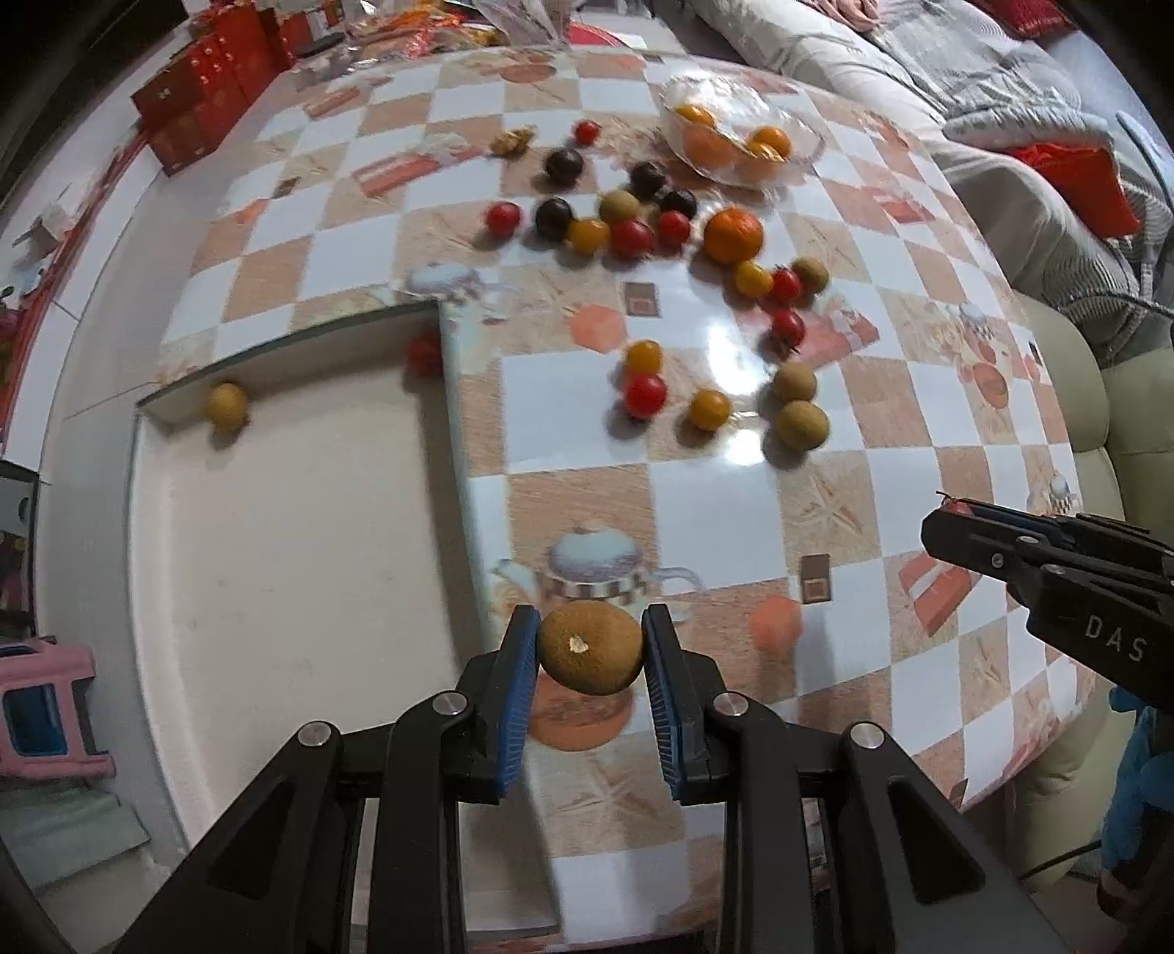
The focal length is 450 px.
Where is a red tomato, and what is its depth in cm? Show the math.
Position in the image: (646, 392)
Edge pixels: (644, 374), (644, 419)
Size in pixels = 419 - 374 = 45 px
Physical size: about 2.1 cm
Distance = focal length * physical size / size in pixels = 450 * 2.1 / 45 = 21.0 cm
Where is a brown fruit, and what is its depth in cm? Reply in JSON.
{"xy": [588, 643], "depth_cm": 10.6}
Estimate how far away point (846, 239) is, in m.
0.269
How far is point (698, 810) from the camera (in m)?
0.182
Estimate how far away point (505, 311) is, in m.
0.228
